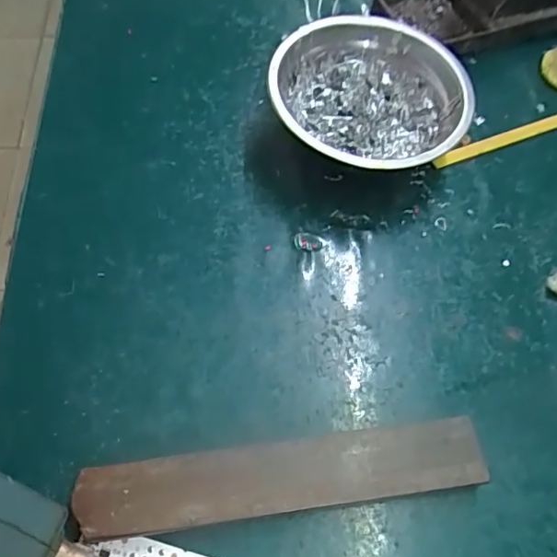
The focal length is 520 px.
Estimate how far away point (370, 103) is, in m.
0.321
